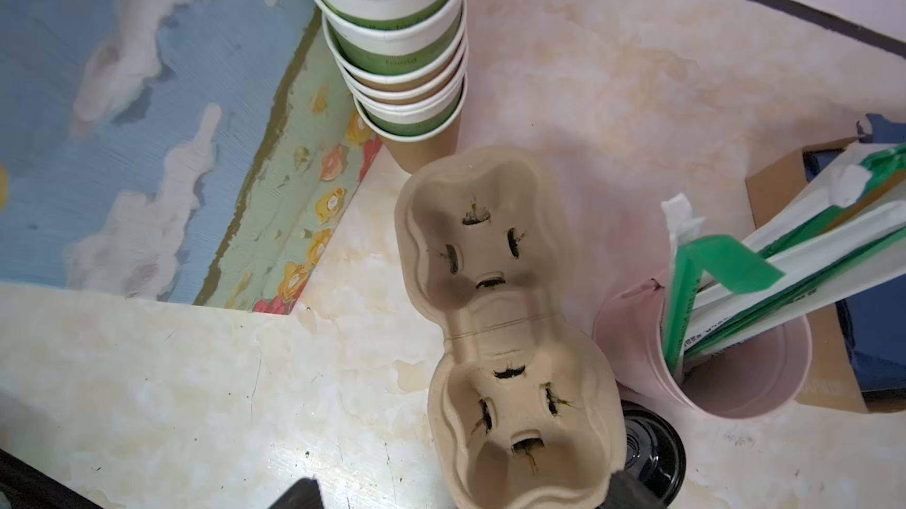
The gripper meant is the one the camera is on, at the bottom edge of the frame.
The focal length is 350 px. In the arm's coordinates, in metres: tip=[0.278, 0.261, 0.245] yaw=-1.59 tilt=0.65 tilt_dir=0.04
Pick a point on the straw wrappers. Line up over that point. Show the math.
Straw wrappers: at (848, 243)
Going straight down, the gripper lands at: (466, 420)
Error right in the picture ≈ 0.185 m
Error up in the picture ≈ 0.085 m
Picture right, in the arm's axes = (cos(yaw), sin(yaw)) = (cos(-1.59), sin(-1.59)) = (-0.019, -1.000)
Picture up, in the arm's axes = (-sin(yaw), cos(yaw)) = (1.000, -0.019)
Move = error right × picture right + error up × picture up = 0.185 × (-0.019, -1.000) + 0.085 × (1.000, -0.019) = (0.081, -0.187) m
New position = tip + move = (0.278, 0.261) + (0.081, -0.187) = (0.359, 0.074) m
Distance to move = √(0.081² + (-0.187)²) = 0.204 m
Lined up before the move (within 0.02 m)? 0.204 ≥ 0.02, so no
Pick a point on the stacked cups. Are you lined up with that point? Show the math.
Stacked cups: at (404, 56)
Going straight down, the gripper lands at: (466, 420)
Error right in the picture ≈ -0.033 m
Error up in the picture ≈ 0.187 m
Picture right, in the arm's axes = (cos(yaw), sin(yaw)) = (cos(-1.59), sin(-1.59)) = (-0.019, -1.000)
Picture up, in the arm's axes = (-sin(yaw), cos(yaw)) = (1.000, -0.019)
Move = error right × picture right + error up × picture up = -0.033 × (-0.019, -1.000) + 0.187 × (1.000, -0.019) = (0.188, 0.029) m
New position = tip + move = (0.278, 0.261) + (0.188, 0.029) = (0.466, 0.290) m
Distance to move = √(0.188² + 0.029²) = 0.190 m
Lined up (within 0.02 m)? 0.190 ≥ 0.02, so no
